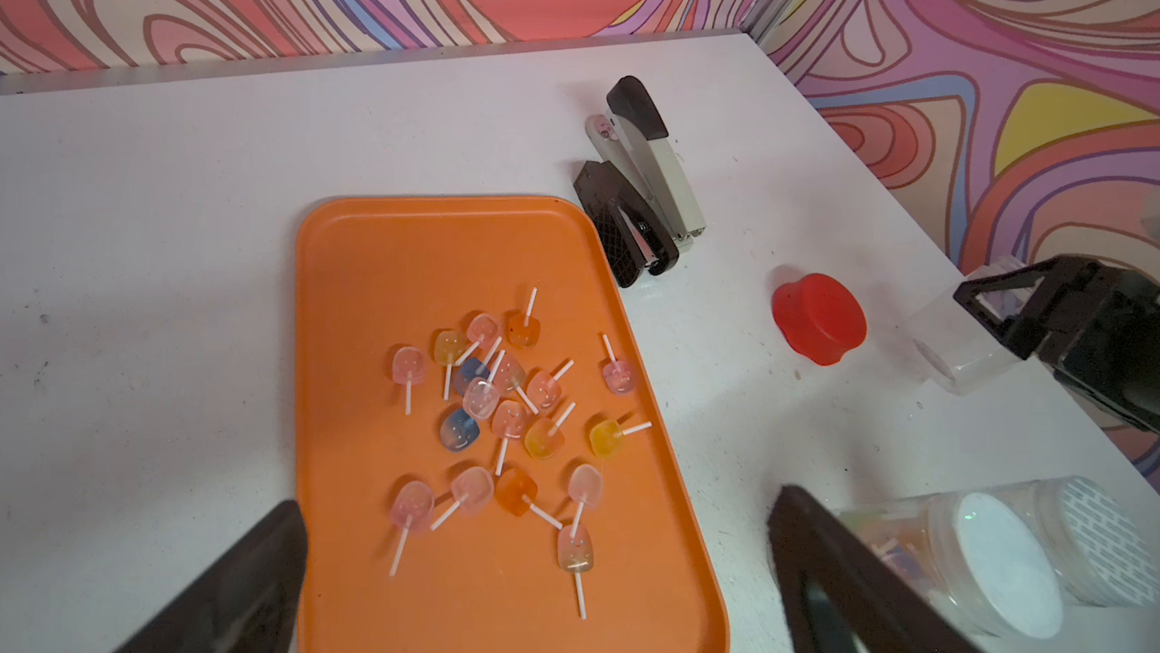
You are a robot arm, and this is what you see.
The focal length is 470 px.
### Width across the stapler at (636, 194), please.
(A) 9.2 centimetres (B) 13.6 centimetres
A

### What depth would a depth sensor at the camera report for the stapler at (636, 194)?
(A) 58.7 centimetres (B) 39.9 centimetres
B

### Length of the straight line joining the orange tray at (399, 264) and the stapler at (636, 194)?
(A) 40.8 centimetres (B) 20.4 centimetres
B

